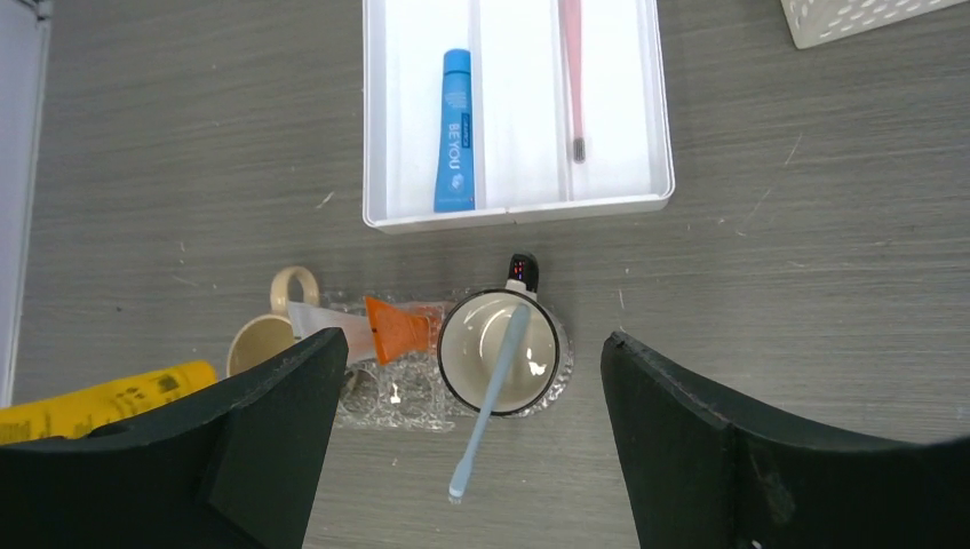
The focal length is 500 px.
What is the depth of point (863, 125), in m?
0.394
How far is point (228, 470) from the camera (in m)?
0.082
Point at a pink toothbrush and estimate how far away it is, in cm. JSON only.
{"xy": [574, 34], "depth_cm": 46.1}
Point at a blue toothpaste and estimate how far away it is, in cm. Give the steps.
Position in the image: (455, 153)
Endpoints: (454, 49), (454, 211)
Span in pixels = 211 - 49 = 162 px
Real span ≈ 15.0 cm
Distance from the camera = focal length × real span / span in pixels = 500 × 15.0 / 162 = 46.3 cm
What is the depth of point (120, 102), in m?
0.607
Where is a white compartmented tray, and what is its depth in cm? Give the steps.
Position in the image: (533, 185)
Endpoints: (365, 116), (666, 116)
Span in pixels = 666 - 365 = 301 px
Real span ≈ 27.6 cm
Distance from the camera = focal length × real span / span in pixels = 500 × 27.6 / 301 = 45.8 cm
